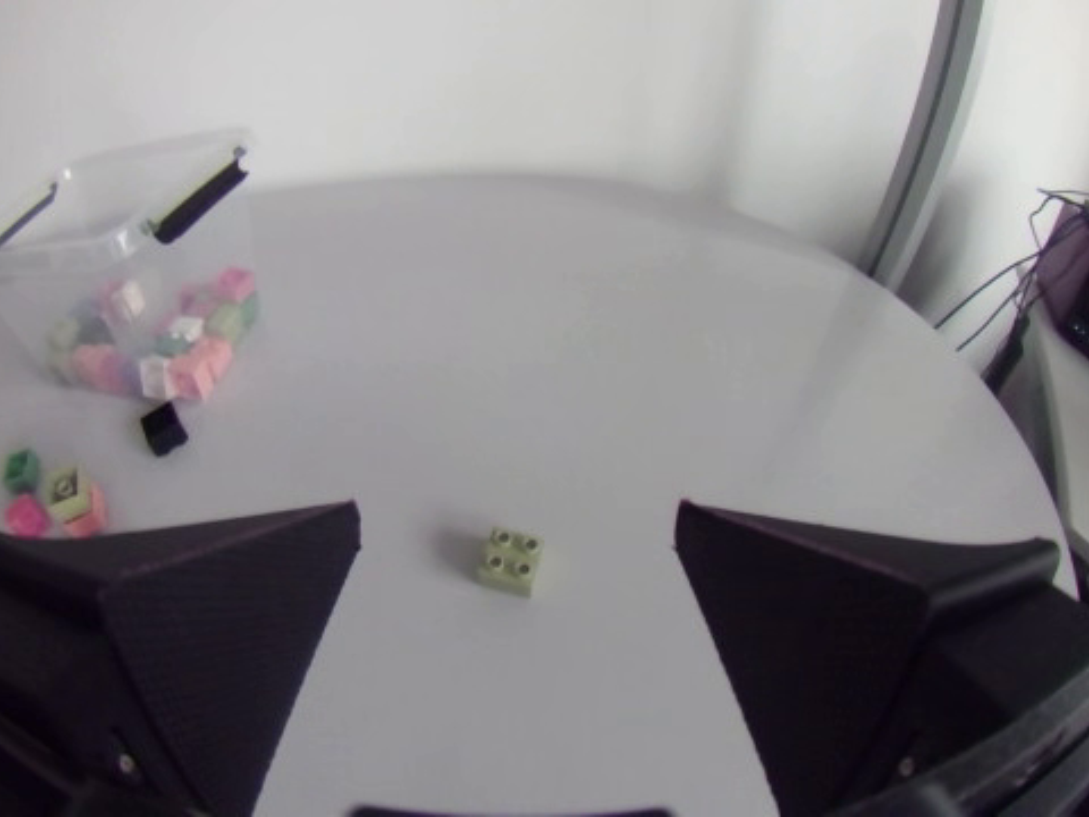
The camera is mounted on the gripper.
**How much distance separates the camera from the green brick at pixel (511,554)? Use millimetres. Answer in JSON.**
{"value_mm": 279}

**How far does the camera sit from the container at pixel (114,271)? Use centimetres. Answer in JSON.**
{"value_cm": 24.2}

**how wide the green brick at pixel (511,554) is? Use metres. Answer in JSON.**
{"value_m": 0.032}

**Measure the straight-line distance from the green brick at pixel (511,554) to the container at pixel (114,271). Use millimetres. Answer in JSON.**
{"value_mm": 301}

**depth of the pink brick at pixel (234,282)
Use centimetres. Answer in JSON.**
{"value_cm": 39.1}

